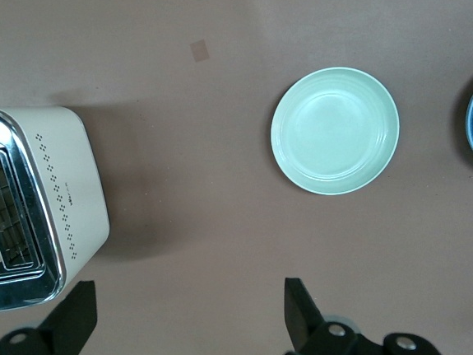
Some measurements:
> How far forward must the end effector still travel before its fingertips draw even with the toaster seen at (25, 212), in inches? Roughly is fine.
about 8 in
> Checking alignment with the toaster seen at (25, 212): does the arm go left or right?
left
